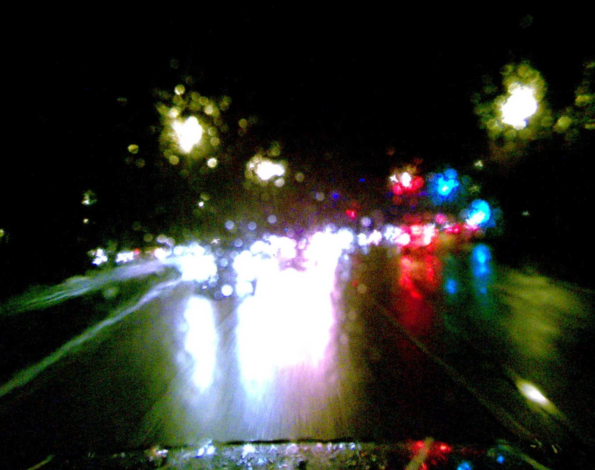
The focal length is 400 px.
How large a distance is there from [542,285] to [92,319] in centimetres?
1076

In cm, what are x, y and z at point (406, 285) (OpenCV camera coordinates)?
(311, 142, 1154)

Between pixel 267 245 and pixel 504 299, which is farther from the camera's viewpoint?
pixel 267 245

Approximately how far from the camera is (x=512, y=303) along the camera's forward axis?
8367 mm

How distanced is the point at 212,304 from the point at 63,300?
438 cm

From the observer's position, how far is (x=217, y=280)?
36.6 ft

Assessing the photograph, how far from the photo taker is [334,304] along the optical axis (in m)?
9.16

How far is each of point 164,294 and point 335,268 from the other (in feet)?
25.9

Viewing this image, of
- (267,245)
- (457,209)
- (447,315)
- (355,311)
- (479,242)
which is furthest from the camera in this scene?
(457,209)

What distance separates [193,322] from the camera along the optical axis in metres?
7.88

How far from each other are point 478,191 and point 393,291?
31.5 m

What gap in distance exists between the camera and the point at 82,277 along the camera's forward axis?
63.5 feet

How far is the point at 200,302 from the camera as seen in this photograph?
1031cm

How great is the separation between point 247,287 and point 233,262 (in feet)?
2.68

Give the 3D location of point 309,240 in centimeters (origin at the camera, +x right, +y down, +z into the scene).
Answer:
(68, 32, 2196)

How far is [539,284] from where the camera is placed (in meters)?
10.5

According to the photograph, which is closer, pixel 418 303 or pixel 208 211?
pixel 418 303

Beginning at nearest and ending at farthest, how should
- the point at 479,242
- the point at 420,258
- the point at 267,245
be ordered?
the point at 420,258, the point at 267,245, the point at 479,242

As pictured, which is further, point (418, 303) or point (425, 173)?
point (425, 173)

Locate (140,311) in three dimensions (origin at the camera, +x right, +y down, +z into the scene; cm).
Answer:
(-365, 178, 936)

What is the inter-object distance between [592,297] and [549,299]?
87 centimetres

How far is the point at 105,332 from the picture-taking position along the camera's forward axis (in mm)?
7177

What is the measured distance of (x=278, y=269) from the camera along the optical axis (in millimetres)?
18475
